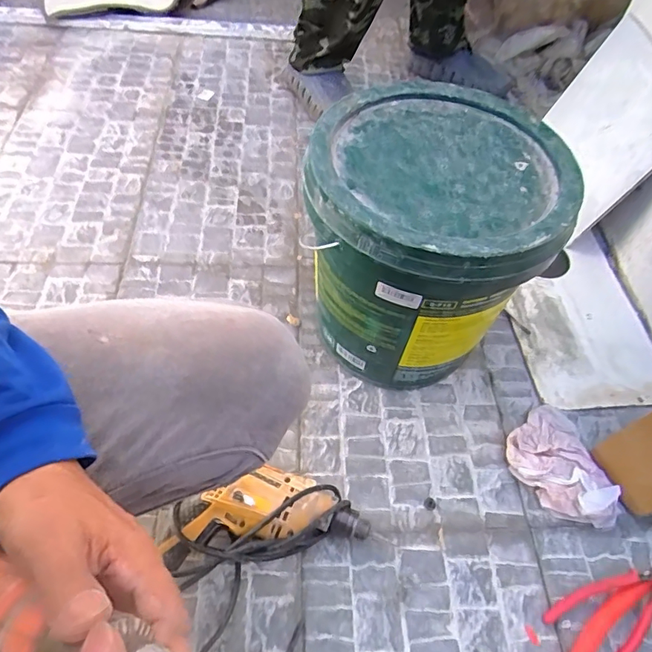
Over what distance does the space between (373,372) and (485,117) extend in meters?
0.37

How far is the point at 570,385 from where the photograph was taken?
2.526ft

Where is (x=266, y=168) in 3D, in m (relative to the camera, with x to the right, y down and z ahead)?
(-0.126, -0.332, 1.023)

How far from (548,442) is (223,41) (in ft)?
4.11

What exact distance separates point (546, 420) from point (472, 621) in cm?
29.0

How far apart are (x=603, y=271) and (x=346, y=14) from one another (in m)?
0.72

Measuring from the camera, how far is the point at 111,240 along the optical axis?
88.0 cm

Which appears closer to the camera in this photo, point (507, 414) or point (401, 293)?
point (401, 293)

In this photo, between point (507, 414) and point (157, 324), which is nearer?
point (157, 324)

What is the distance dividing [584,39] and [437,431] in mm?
1140

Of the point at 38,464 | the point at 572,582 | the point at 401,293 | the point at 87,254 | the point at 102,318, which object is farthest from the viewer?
the point at 87,254

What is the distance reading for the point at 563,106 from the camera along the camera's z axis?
0.96 m

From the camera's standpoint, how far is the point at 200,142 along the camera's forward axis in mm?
1075

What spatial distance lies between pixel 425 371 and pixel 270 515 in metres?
0.28

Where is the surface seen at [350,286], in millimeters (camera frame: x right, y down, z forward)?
(29, -48, 582)

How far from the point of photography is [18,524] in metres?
0.23

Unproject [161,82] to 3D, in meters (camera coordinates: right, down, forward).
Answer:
(-0.409, -0.607, 1.212)

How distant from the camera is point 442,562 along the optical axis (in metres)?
0.61

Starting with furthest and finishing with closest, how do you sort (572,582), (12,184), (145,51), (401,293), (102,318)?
1. (145,51)
2. (12,184)
3. (572,582)
4. (401,293)
5. (102,318)

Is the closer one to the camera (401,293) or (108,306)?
(108,306)

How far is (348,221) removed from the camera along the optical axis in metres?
0.48

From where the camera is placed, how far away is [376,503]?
25.42 inches

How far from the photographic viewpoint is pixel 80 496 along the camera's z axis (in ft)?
0.85
